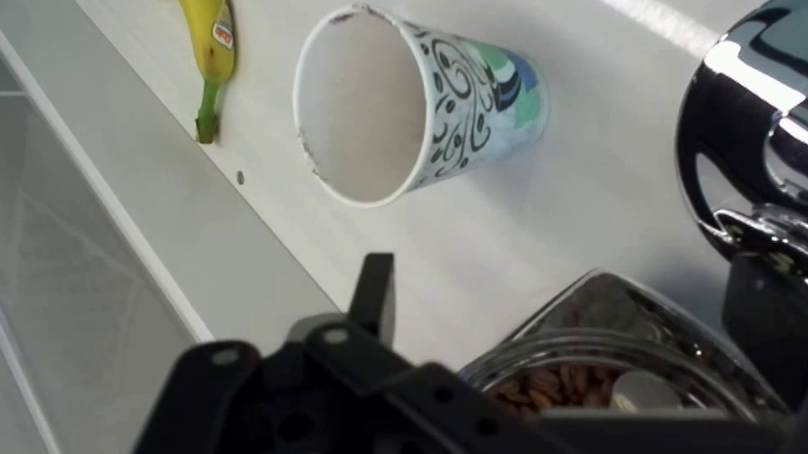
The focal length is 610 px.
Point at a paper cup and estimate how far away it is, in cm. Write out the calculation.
Location: (401, 128)
Opposite edges: (298, 131), (507, 49)
Span in pixels = sqrt((507 - 298)^2 + (131 - 49)^2) = 225 px
Physical span: about 11.4 cm
Depth = focal length * physical span / span in pixels = 610 * 11.4 / 225 = 30.9 cm
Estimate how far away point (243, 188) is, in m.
0.565
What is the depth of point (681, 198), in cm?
30.1
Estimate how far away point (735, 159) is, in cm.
26.8
